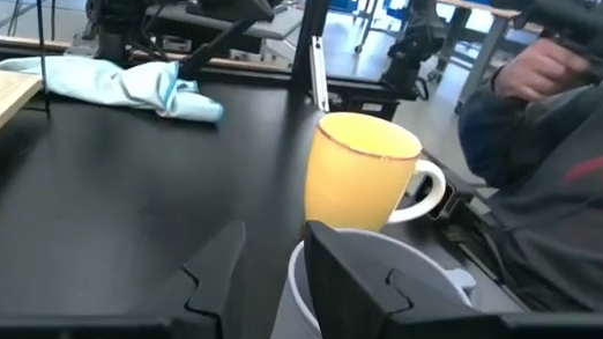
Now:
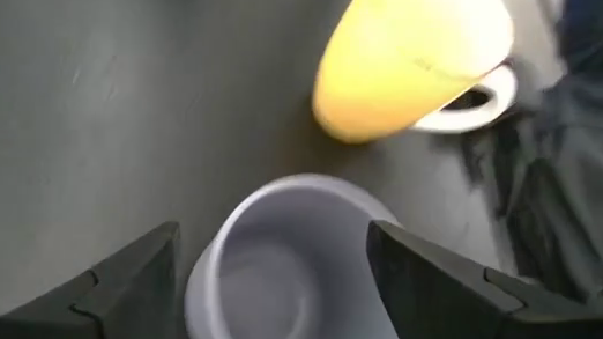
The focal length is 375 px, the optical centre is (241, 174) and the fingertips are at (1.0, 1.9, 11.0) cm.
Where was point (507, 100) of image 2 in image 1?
[443, 180]
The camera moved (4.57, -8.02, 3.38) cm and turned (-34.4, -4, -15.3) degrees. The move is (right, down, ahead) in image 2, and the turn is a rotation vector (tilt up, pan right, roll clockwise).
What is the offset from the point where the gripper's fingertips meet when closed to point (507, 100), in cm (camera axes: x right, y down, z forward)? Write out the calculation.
Same point in image 1: (443, 180)
Lens distortion: small
With the camera's turn undone = (443, 180) rotated by (34.4, 4, 15.3) degrees = (535, -1)
Parallax in y = -1 - 100 = -101 px
Pixels from centre = -1 - 174 = -175 px
Depth = (focal length · move down - pixels from centre · move ahead) / parallax = (375 · (-8.02) - (-175) · 3.38) / (-101) = (-3007.5 - (-591.5)) / (-101) = -2416 / (-101) = 23.9 cm
Right of the camera ≈ 17.1 cm
Down from the camera ≈ -4.9 cm
Offset = (right, down, depth) - fingertips = (17.1, -4.9, 23.9) - (1.0, 1.9, 11.0) = (16.1, -6.8, 12.9) cm
Would closing now pinch that exact spot? no
